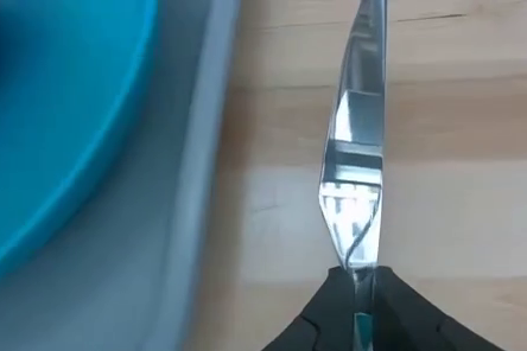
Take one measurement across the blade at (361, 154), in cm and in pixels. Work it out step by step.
Real size: about 1.6 cm
Endpoints: (325, 153), (382, 156)
Size in pixels = sqrt((382 - 325)^2 + (156 - 153)^2) = 57 px
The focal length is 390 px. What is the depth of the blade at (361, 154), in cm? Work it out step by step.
Distance = focal length * real size / size in pixels = 390 * 1.6 / 57 = 10.9 cm
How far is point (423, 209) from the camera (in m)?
0.14
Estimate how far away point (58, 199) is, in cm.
11.5
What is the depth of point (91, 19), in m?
0.16
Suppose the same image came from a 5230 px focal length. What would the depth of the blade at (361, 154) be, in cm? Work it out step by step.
Distance = focal length * real size / size in pixels = 5230 * 1.6 / 57 = 146.8 cm
